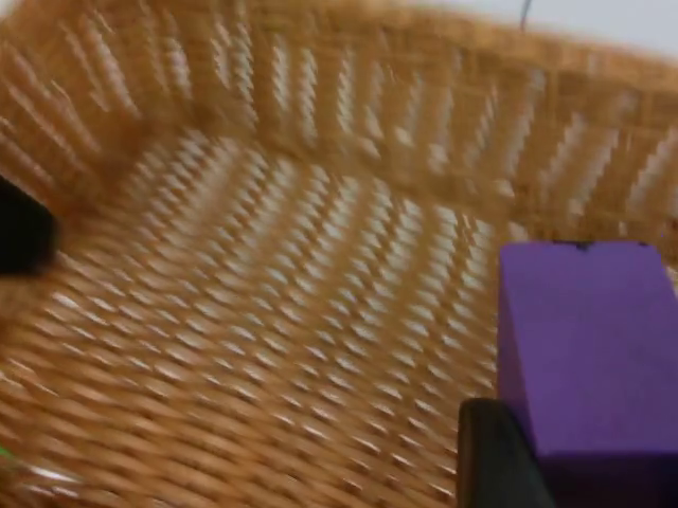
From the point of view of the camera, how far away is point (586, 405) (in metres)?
0.100

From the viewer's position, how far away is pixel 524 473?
86mm

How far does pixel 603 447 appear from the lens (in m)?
0.095

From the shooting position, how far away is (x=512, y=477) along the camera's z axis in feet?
0.279

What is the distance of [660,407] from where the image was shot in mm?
99

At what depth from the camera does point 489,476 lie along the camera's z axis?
0.086m

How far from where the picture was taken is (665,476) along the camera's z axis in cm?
10.1
